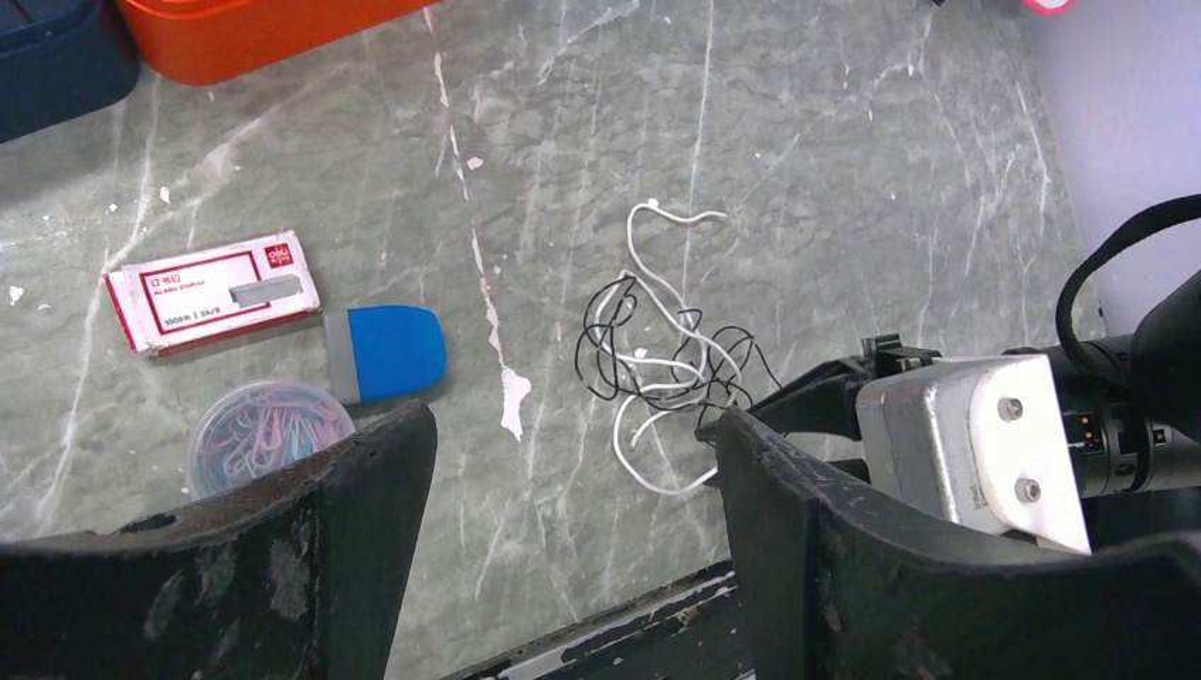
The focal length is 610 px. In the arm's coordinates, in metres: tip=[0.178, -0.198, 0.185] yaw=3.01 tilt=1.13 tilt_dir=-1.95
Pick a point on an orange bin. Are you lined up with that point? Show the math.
Orange bin: pixel (206, 41)
Where the gripper would land, going straight down: (423, 436)
Gap right in the image ≈ -0.108 m
Gap up in the image ≈ 0.160 m
Image right, in the arm's axes = (cos(yaw), sin(yaw)) = (cos(3.01), sin(3.01)) = (-0.991, 0.131)
Image up, in the arm's axes = (-sin(yaw), cos(yaw)) = (-0.131, -0.991)
Move = gap right × image right + gap up × image up = -0.108 × (-0.991, 0.131) + 0.160 × (-0.131, -0.991) = (0.086, -0.173) m
Goal = tip + move = (0.178, -0.198) + (0.086, -0.173) = (0.264, -0.371) m
Length of the move = √(0.086² + (-0.173)²) = 0.193 m
Lined up (within 0.02 m)? 0.193 ≥ 0.02, so no
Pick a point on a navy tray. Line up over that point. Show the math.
Navy tray: pixel (68, 55)
Where the gripper would land, going straight down: (423, 436)
Gap right in the image ≈ -0.148 m
Gap up in the image ≈ 0.136 m
Image right, in the arm's axes = (cos(yaw), sin(yaw)) = (cos(3.01), sin(3.01)) = (-0.991, 0.131)
Image up, in the arm's axes = (-sin(yaw), cos(yaw)) = (-0.131, -0.991)
Move = gap right × image right + gap up × image up = -0.148 × (-0.991, 0.131) + 0.136 × (-0.131, -0.991) = (0.129, -0.154) m
Goal = tip + move = (0.178, -0.198) + (0.129, -0.154) = (0.307, -0.352) m
Length of the move = √(0.129² + (-0.154)²) = 0.201 m
Lined up already (within 0.02 m)? 0.201 ≥ 0.02, so no
